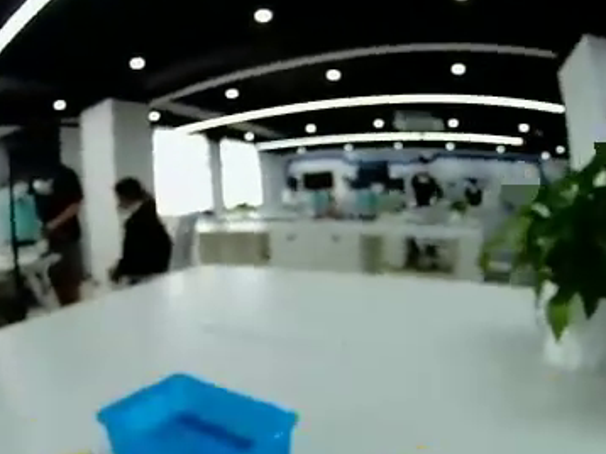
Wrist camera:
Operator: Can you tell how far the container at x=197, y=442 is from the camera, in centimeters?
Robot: 35.0
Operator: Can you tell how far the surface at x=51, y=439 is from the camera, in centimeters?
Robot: 33.0
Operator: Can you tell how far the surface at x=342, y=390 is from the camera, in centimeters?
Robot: 50.7
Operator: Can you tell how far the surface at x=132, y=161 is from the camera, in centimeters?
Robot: 366.3
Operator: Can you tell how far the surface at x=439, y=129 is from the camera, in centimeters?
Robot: 488.9
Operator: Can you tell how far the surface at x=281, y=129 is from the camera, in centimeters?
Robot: 494.0
